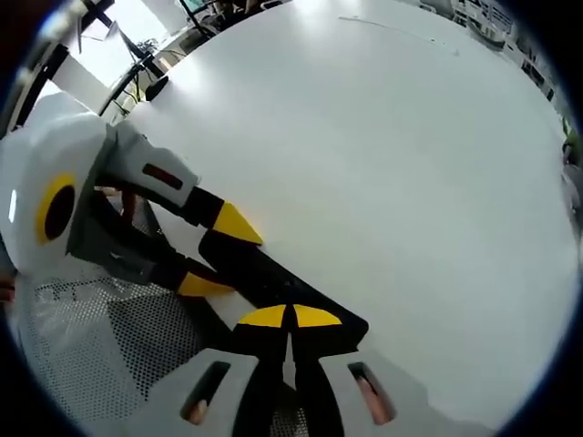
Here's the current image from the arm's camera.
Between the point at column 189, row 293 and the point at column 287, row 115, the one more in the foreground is the point at column 189, row 293.
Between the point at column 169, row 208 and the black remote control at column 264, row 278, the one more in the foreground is the point at column 169, row 208.
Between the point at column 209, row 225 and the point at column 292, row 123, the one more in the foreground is the point at column 209, row 225.
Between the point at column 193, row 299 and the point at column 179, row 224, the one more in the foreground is the point at column 193, row 299.
